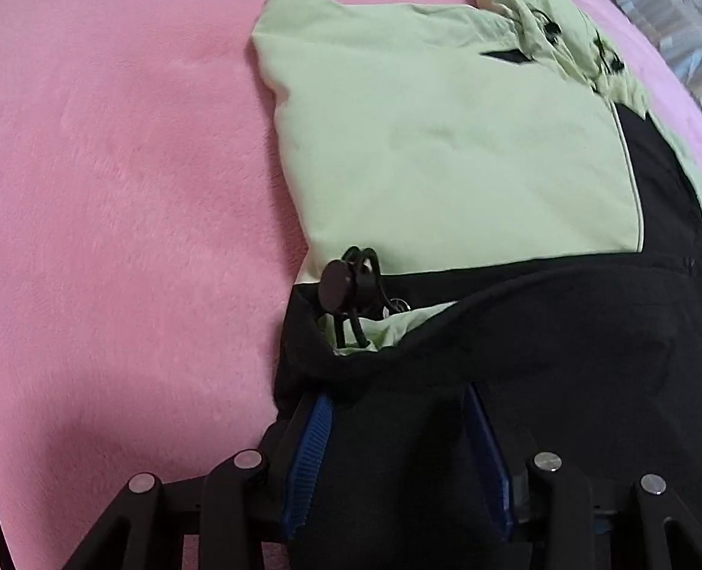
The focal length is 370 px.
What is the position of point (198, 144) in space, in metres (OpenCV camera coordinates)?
(-0.063, -0.057, 0.133)

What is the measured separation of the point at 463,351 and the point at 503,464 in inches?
2.21

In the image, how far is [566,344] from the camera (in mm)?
133

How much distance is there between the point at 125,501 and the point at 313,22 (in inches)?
8.67

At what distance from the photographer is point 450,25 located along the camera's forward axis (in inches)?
8.68

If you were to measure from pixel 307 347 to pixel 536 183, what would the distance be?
0.142 metres

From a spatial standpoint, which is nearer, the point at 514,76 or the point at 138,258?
the point at 138,258

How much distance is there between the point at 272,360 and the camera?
0.112 metres

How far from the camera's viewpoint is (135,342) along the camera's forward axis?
0.335 feet

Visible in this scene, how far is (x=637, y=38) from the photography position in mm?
558

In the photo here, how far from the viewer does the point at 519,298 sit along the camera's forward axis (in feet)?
0.435

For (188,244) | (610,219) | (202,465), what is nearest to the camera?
(202,465)

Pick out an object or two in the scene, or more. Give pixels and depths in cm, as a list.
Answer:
- black drawcord toggle [338,288]: 11.0 cm
- pink bed [96,193]: 11.5 cm
- black hem [574,342]: 13.4 cm

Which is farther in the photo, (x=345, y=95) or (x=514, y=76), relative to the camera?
(x=514, y=76)

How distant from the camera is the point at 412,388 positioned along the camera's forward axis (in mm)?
119

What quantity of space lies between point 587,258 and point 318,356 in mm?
144

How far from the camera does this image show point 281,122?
13.6 centimetres

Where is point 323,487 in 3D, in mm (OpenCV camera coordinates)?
(-10, 63, 102)
